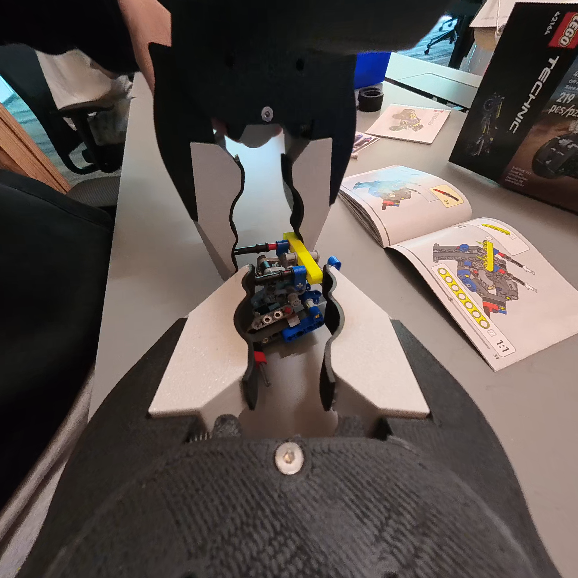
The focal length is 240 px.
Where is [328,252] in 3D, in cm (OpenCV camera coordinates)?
(4.0, -3.7, 24.4)

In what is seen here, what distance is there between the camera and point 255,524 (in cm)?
4.1

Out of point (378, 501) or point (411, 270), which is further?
point (411, 270)

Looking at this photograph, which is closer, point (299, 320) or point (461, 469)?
point (461, 469)

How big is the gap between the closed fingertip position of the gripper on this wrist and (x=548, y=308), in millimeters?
202

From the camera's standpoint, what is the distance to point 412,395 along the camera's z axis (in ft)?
0.216

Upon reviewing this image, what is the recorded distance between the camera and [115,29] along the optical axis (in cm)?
14.7

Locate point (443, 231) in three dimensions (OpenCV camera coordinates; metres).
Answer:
(0.150, -0.056, 0.235)

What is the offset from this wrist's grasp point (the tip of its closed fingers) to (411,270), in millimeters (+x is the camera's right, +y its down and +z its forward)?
(112, -2, 69)

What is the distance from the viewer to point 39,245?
0.206 meters

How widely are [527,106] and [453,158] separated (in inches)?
3.25

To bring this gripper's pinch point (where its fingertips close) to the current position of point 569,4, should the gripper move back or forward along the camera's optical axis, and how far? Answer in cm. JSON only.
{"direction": "forward", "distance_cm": 4.0}

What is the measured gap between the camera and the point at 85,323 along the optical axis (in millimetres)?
223

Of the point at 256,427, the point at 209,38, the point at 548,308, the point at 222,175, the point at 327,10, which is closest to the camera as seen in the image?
the point at 327,10

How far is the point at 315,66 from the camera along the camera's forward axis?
10.8 centimetres

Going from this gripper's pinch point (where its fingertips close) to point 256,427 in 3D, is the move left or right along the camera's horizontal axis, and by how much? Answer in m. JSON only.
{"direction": "left", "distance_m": 0.021}

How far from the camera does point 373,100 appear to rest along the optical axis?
44.4cm

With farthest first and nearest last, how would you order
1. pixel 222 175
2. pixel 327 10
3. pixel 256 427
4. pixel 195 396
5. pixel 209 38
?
pixel 256 427 > pixel 222 175 > pixel 209 38 > pixel 195 396 > pixel 327 10

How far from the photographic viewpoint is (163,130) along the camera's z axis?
0.110 metres

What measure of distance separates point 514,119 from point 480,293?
0.203 metres

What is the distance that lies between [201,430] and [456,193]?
30.9 centimetres

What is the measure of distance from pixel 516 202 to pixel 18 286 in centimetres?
47.4

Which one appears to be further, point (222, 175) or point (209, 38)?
point (222, 175)

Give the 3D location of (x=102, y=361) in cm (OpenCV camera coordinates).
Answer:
(-14.5, 5.7, 18.9)

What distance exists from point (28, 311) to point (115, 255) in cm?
9.3

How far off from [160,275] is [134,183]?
210mm

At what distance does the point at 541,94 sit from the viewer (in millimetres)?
227
